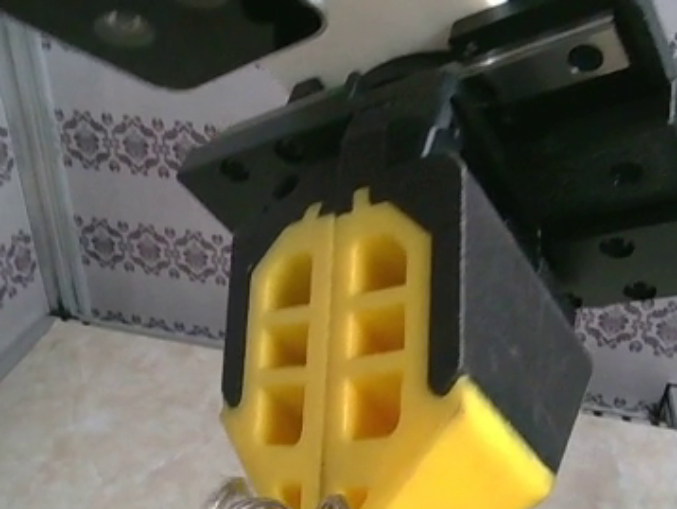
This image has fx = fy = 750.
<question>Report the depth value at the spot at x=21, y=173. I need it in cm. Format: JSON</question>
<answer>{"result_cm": 85.1}</answer>
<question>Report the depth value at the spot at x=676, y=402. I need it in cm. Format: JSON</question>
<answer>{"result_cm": 78.0}</answer>
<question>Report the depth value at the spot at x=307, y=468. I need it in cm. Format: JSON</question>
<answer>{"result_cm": 11.8}</answer>
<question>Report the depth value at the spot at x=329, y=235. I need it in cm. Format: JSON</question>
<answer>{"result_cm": 13.3}</answer>
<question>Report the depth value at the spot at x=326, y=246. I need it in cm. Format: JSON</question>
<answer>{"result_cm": 13.2}</answer>
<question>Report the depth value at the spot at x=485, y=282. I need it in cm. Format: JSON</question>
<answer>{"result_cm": 11.5}</answer>
